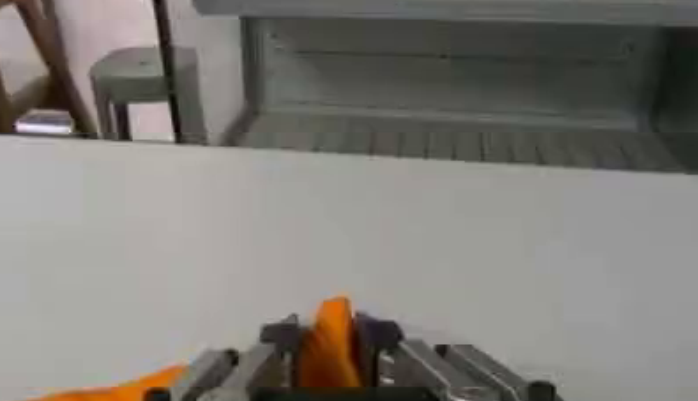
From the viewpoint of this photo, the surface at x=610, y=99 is 1325 mm away.
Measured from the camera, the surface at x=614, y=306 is 240 mm away.
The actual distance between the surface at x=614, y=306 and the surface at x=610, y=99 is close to 1211 mm.
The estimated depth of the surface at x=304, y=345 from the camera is 218 mm.
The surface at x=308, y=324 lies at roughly 229 mm from the camera.
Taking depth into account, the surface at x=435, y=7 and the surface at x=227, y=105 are 512 mm apart.
